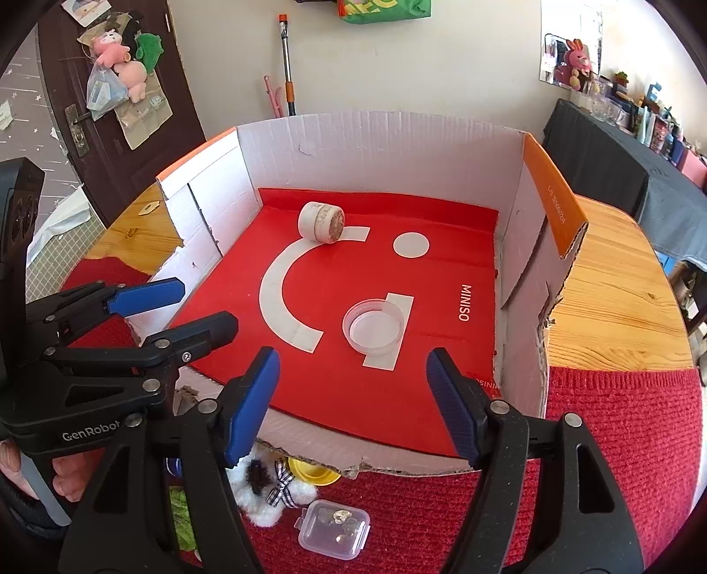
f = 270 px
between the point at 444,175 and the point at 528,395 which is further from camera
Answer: point at 444,175
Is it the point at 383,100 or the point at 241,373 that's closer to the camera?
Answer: point at 241,373
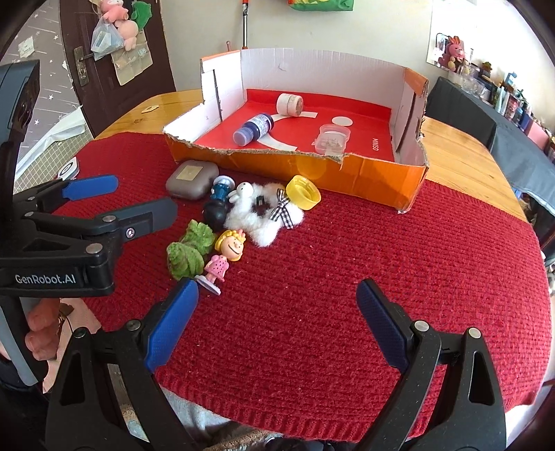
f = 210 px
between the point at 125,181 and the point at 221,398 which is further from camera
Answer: point at 125,181
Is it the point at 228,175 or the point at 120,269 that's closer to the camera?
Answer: point at 120,269
